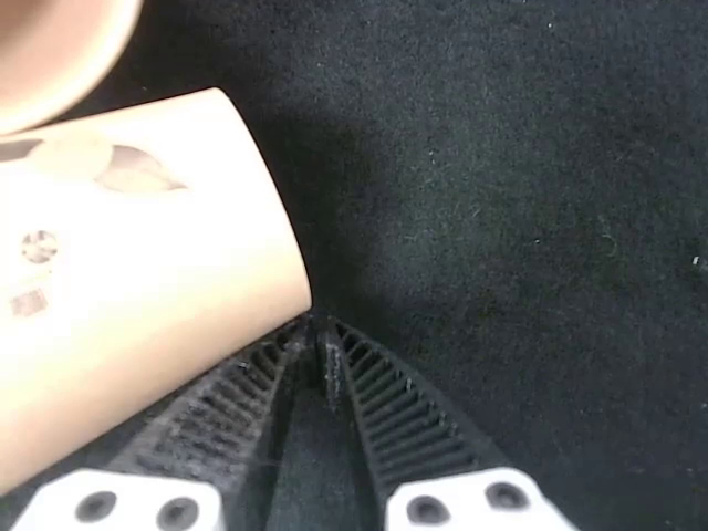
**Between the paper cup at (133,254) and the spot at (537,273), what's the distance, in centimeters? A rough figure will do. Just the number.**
12

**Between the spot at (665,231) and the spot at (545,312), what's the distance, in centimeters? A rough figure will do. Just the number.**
5

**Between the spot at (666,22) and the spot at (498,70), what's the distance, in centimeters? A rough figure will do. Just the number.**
6

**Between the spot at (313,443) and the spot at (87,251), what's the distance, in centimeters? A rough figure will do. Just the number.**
10

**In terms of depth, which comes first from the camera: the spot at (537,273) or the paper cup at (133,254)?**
paper cup at (133,254)

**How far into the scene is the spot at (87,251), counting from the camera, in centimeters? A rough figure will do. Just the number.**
9

